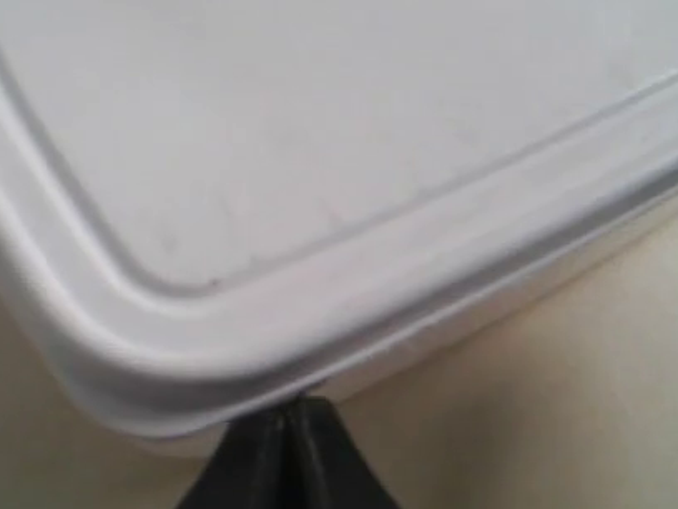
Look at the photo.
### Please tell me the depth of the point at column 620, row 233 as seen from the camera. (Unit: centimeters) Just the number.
19.8

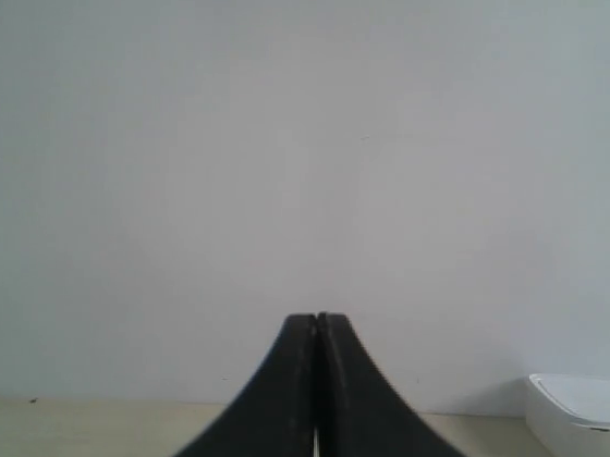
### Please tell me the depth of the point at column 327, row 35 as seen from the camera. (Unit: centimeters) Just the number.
60.8

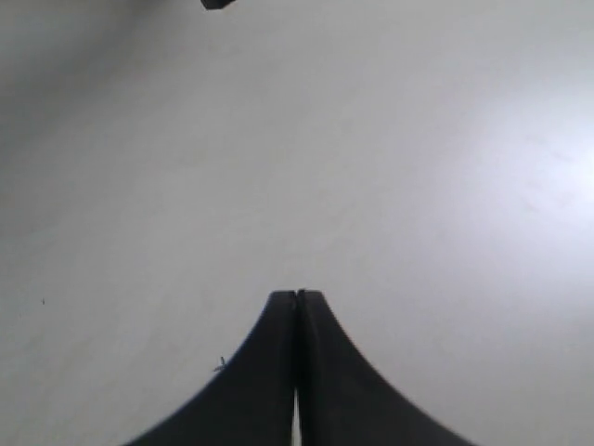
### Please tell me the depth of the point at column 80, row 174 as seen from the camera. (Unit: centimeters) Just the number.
23.1

